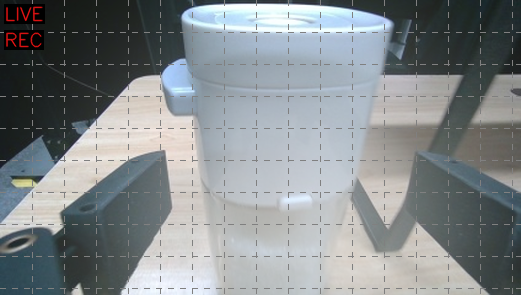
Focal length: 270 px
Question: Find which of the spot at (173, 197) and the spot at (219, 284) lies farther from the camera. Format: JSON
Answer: {"result": "spot at (173, 197)"}

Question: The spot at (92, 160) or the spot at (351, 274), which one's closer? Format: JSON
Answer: {"result": "spot at (351, 274)"}

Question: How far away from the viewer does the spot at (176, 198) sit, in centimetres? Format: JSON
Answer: {"result_cm": 22.9}

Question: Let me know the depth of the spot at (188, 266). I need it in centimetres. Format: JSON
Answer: {"result_cm": 17.8}

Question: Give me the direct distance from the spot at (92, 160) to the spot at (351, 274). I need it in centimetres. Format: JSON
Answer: {"result_cm": 25.9}

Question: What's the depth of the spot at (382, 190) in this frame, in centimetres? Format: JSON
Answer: {"result_cm": 24.2}

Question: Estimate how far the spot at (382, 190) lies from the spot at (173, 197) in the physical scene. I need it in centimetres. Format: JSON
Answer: {"result_cm": 18.6}

